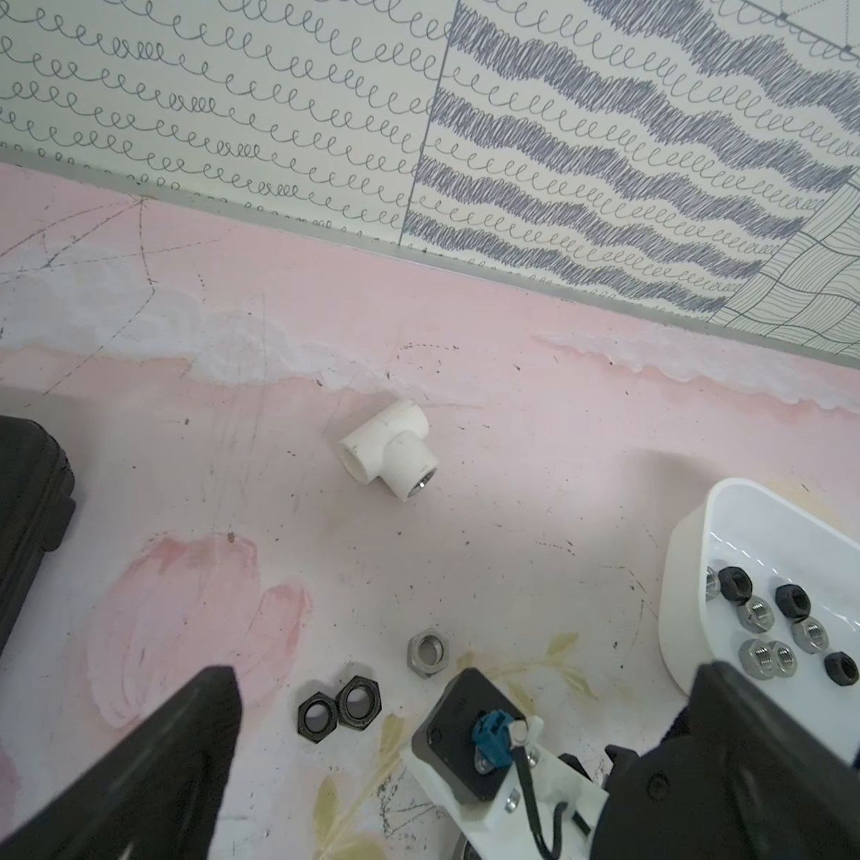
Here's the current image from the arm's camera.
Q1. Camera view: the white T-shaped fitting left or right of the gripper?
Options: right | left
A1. left

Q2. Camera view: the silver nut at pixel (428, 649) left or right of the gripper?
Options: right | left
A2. left

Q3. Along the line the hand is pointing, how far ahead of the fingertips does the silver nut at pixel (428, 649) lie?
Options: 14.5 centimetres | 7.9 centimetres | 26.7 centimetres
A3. 14.5 centimetres

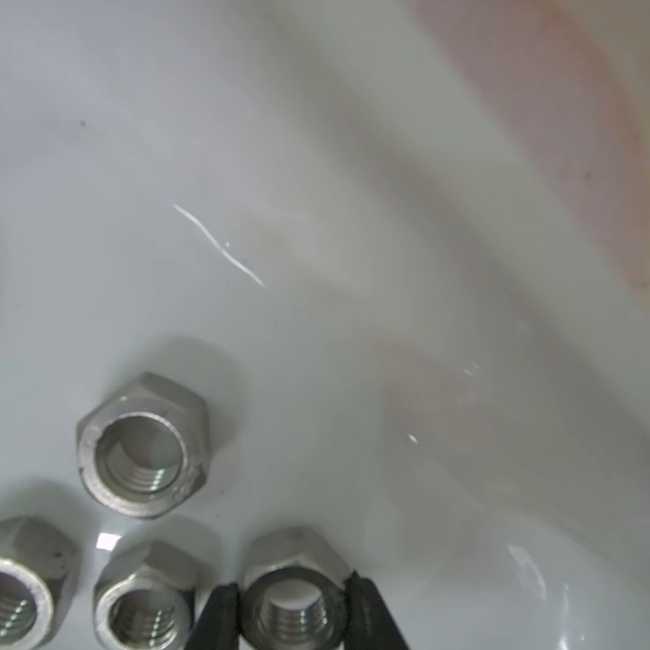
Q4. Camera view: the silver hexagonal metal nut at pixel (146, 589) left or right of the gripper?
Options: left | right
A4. left

